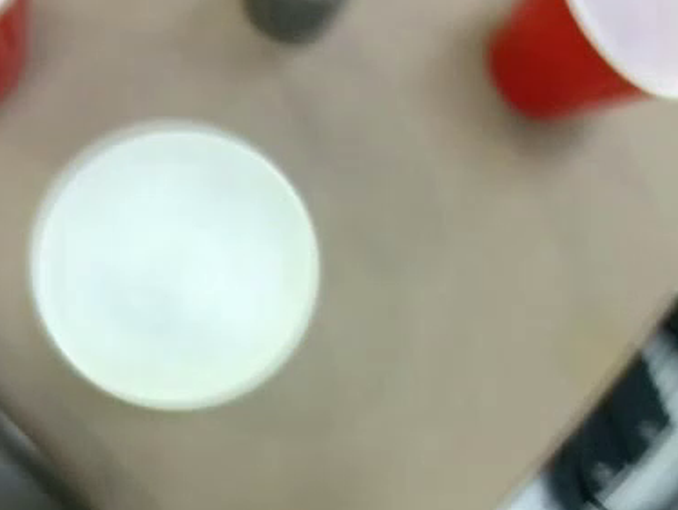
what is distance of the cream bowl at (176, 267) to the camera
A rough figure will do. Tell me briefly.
Its depth is about 24 cm.
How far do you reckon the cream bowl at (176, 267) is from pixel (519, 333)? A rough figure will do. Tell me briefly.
About 18 cm apart.
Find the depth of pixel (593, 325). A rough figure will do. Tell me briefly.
34 cm or so.
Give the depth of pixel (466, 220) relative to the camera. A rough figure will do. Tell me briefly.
It's roughly 32 cm from the lens.
